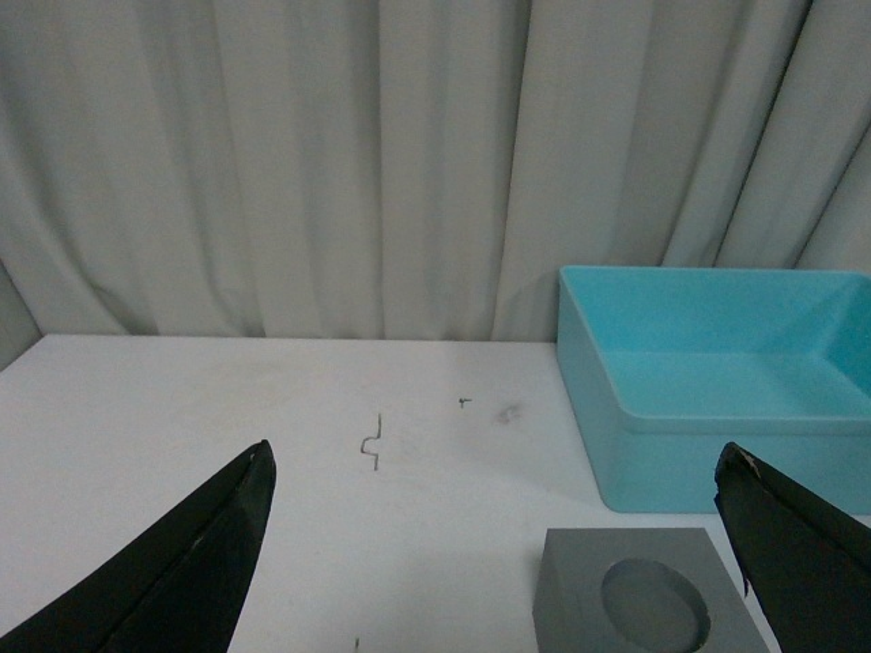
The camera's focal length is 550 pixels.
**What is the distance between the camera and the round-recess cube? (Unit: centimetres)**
approx. 27.5cm

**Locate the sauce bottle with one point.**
can't see any sauce bottle

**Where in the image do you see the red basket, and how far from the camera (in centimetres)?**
not in this picture

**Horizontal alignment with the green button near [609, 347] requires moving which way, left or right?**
not in frame

